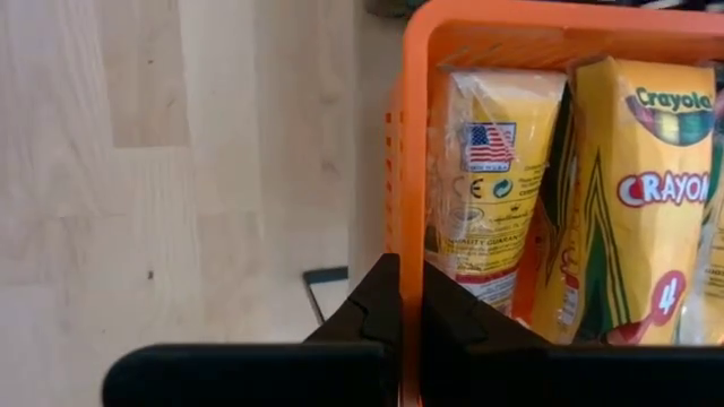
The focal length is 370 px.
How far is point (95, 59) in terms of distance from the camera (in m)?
0.232

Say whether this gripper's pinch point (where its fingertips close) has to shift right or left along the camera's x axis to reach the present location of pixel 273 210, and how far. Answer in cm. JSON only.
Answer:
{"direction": "left", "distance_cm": 8.1}

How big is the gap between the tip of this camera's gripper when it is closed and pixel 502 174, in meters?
0.040

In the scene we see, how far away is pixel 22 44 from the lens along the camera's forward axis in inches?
8.63

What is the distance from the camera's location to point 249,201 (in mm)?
278

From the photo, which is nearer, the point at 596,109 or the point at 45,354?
the point at 596,109

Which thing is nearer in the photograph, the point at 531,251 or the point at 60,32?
the point at 531,251

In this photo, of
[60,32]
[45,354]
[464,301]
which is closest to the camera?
[464,301]

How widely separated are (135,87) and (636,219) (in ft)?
0.916

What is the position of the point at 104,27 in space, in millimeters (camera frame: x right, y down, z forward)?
(-164, -113, 230)

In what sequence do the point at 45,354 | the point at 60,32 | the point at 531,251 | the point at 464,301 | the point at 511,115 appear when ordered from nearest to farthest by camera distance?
the point at 464,301 → the point at 511,115 → the point at 531,251 → the point at 60,32 → the point at 45,354

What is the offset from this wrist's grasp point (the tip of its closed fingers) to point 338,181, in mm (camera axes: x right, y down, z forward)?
(-31, -38, 189)

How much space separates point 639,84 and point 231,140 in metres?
0.242

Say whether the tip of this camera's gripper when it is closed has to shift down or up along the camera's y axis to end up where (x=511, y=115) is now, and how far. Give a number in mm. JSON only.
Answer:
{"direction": "up", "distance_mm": 42}

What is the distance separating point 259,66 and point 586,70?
0.727 ft

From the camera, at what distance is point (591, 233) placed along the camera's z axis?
10.2 centimetres

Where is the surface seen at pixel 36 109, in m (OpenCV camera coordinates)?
(-0.204, -0.061, 0.227)

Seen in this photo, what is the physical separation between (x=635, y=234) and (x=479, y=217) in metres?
0.039

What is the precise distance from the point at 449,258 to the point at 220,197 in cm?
21.3

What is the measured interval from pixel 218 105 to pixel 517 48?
22.2cm

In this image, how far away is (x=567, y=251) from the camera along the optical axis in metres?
0.110

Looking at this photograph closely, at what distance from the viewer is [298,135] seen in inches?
11.05

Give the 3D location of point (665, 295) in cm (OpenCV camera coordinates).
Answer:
(7.8, 2.3, 9.3)

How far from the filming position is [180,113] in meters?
0.253

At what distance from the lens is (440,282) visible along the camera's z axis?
0.276 ft

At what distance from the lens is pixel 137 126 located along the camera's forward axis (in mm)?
246

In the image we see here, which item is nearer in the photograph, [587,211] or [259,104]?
[587,211]
